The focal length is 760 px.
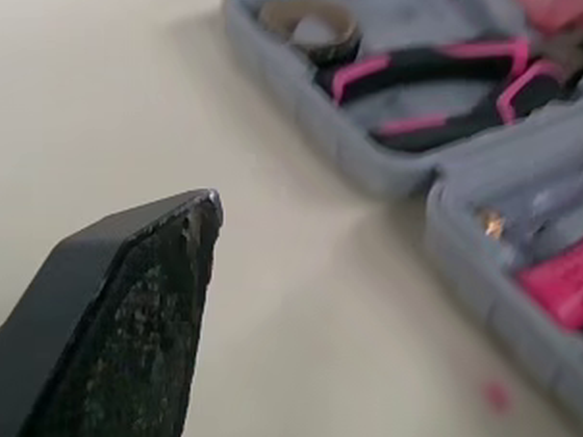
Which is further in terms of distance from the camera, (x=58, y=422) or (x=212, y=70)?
(x=212, y=70)

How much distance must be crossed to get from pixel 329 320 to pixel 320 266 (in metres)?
0.02

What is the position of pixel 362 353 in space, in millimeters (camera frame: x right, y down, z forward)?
(19, 34, 198)

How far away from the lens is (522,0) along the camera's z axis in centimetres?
31.9

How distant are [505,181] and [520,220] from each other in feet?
0.04

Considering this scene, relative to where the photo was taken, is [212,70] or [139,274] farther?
[212,70]

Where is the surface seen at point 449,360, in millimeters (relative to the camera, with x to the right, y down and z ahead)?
(42, 37, 199)

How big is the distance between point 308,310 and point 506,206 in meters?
0.07

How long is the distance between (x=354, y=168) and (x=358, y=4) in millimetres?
98

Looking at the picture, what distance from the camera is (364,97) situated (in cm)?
26.4

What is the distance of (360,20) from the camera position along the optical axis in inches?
11.70

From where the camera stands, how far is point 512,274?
20.4cm

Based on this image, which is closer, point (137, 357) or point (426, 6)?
point (137, 357)

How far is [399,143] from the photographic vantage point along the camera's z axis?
0.24 metres

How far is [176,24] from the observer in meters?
0.30

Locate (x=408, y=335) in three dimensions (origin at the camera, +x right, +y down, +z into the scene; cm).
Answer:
(3.2, 3.1, 20.4)

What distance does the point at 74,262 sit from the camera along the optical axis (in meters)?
0.08

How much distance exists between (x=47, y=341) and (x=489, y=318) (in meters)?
0.16

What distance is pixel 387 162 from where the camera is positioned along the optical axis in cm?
23.0

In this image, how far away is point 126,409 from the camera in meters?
0.07
